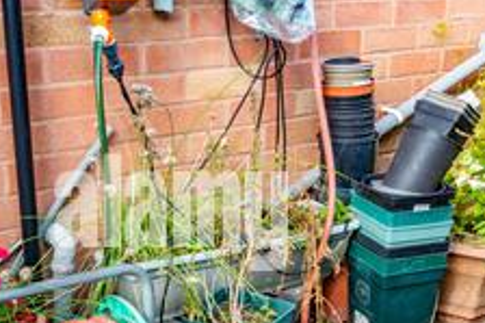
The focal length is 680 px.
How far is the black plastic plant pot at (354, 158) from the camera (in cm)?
245.7
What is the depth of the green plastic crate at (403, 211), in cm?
218.8
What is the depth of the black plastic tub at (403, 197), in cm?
217.6
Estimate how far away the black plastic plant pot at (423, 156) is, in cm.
220.9
